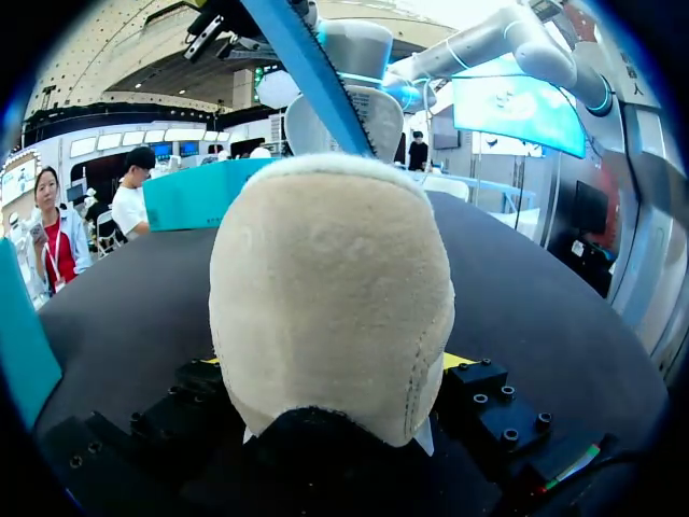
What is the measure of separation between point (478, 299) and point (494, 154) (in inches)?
175.11

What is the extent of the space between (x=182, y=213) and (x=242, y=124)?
24.748 ft

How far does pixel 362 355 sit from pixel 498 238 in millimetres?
448

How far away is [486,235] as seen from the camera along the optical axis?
384mm

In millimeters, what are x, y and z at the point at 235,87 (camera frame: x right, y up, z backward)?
(-3501, 5769, -5176)

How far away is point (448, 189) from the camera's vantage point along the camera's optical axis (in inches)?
60.00

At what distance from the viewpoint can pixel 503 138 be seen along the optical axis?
2.782 metres

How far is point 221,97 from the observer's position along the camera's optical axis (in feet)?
17.327

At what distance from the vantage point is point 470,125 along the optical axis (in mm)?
1200

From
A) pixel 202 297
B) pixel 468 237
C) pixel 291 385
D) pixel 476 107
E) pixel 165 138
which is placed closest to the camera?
pixel 291 385

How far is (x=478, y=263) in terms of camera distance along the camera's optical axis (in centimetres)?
27.3

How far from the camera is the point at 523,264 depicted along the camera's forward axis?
0.880ft

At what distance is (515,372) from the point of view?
114 mm

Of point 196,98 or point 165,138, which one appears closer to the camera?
point 165,138

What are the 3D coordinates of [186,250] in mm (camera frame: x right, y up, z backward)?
(-263, 23, -322)

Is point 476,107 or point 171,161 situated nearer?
point 476,107

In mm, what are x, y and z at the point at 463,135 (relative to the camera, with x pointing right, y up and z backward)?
(2915, 3091, -4269)

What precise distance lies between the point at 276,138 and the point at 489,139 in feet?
18.238

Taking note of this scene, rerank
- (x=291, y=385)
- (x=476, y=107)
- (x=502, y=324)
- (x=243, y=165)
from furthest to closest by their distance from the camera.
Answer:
(x=476, y=107), (x=243, y=165), (x=502, y=324), (x=291, y=385)

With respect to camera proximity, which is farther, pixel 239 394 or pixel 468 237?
pixel 468 237

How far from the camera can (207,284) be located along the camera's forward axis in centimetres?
22.8

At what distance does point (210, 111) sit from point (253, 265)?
883.1 centimetres

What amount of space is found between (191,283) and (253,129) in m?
7.574
